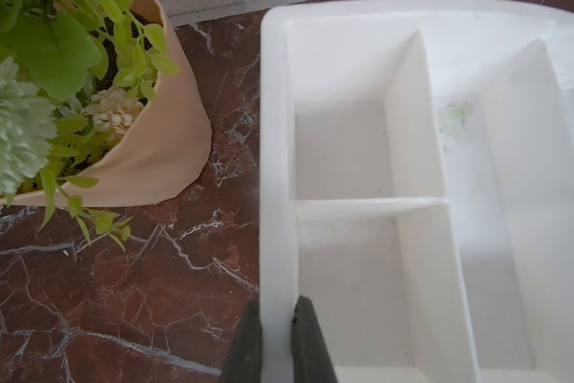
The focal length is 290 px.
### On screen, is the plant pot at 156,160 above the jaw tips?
Yes.

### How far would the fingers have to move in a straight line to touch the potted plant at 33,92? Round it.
Approx. 5 in.

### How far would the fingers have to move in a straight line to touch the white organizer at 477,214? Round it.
Approx. 5 in.

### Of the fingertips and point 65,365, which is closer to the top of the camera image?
The fingertips.

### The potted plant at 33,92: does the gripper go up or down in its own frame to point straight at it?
Up.

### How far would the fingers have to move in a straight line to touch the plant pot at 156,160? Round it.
Approx. 7 in.

